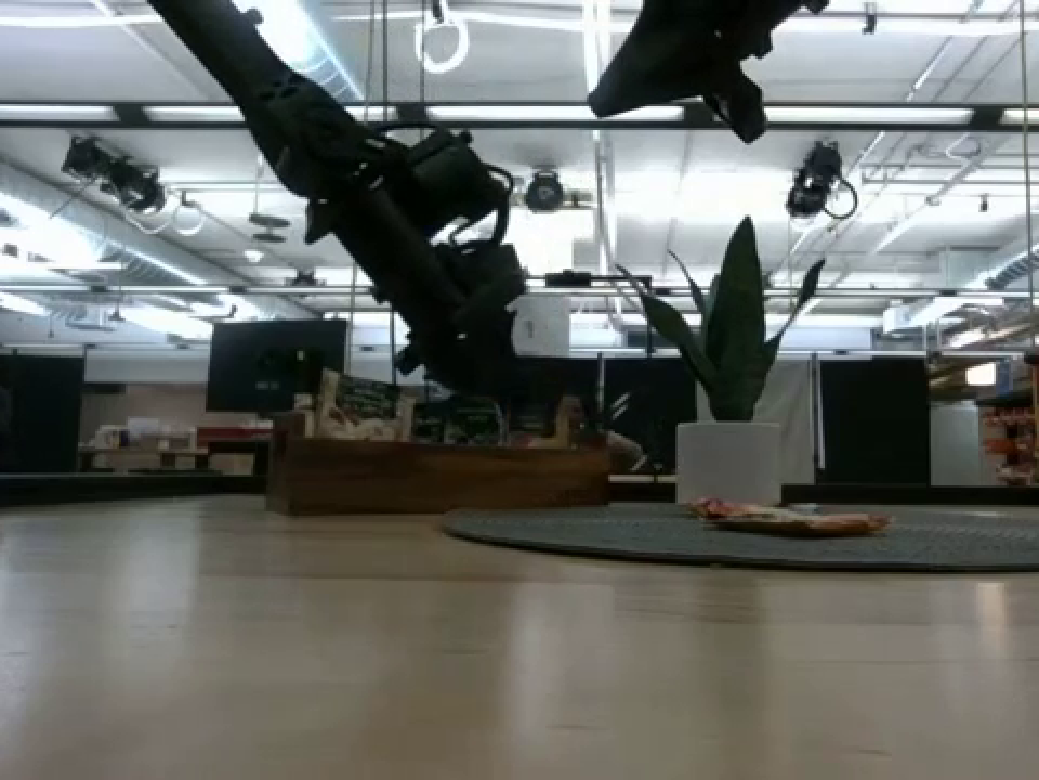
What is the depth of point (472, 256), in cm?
58.0
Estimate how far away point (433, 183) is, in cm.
56.4
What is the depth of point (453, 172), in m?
0.574
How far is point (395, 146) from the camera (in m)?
0.539
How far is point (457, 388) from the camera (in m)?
0.605
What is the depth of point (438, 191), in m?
0.566
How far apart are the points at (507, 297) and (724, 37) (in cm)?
22.1
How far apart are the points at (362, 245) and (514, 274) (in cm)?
12.3
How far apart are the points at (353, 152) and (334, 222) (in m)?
0.054
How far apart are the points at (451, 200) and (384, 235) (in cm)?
6.7
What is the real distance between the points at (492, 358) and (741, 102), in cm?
26.3
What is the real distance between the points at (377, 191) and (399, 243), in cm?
4.3
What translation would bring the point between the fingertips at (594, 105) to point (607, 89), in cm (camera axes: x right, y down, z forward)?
0.8, -0.5, -0.9
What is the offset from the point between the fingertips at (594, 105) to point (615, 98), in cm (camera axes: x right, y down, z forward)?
1.3, -0.1, -0.7
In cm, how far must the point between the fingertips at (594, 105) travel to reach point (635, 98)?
2.5
